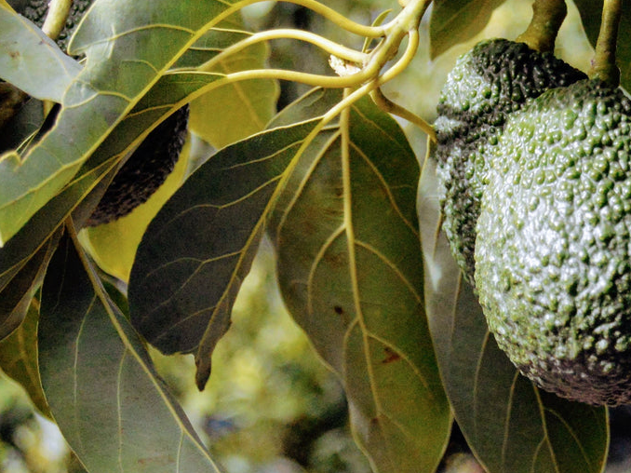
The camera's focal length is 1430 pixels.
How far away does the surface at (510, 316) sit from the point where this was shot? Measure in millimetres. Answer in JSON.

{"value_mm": 422}

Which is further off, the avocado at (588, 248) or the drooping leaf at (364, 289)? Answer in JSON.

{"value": "drooping leaf"}

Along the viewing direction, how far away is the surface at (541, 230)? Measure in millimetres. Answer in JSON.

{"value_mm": 414}

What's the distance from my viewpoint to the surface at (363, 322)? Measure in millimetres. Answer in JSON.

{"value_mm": 540}

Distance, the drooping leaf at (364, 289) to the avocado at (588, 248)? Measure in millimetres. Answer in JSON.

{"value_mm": 149}

